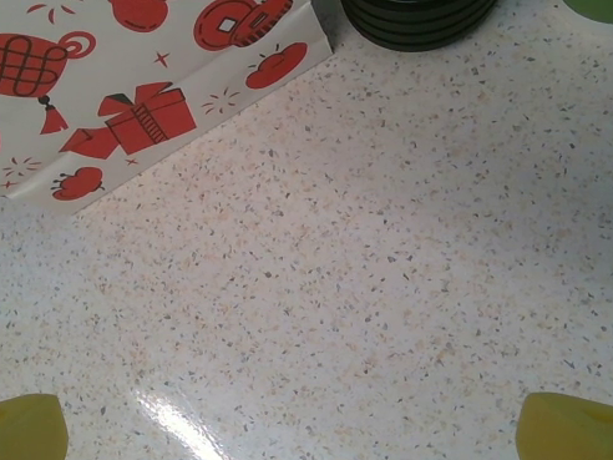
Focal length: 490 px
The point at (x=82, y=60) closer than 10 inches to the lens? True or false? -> true
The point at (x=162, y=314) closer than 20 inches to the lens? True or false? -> true
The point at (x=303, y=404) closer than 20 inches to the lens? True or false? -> true
